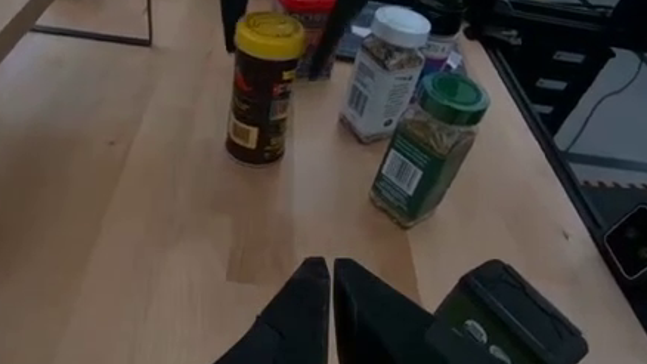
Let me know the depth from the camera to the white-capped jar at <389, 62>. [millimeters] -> 375 mm
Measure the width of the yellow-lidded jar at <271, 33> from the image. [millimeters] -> 41 mm
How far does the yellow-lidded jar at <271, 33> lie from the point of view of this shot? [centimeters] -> 32 cm
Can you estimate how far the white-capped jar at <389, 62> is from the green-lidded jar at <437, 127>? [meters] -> 0.10 m
